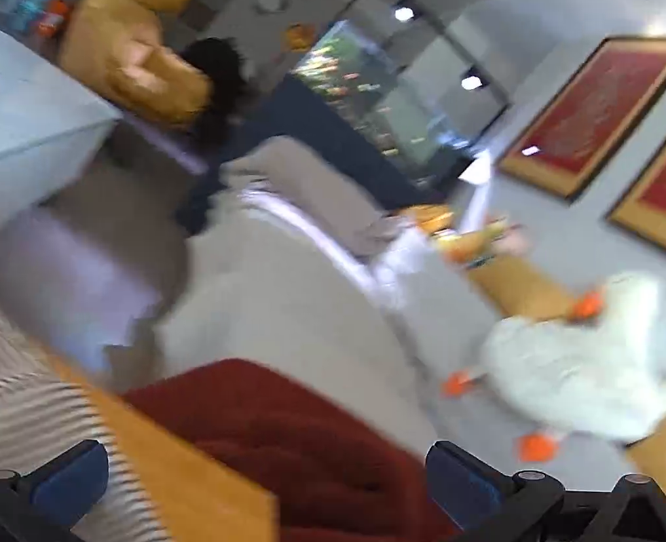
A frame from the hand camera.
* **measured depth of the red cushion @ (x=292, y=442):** 0.4 m
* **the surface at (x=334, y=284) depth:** 1.3 m
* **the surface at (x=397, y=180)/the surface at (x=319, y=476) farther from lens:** The surface at (x=397, y=180)
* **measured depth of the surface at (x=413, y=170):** 2.4 m
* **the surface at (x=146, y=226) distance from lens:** 1.9 m
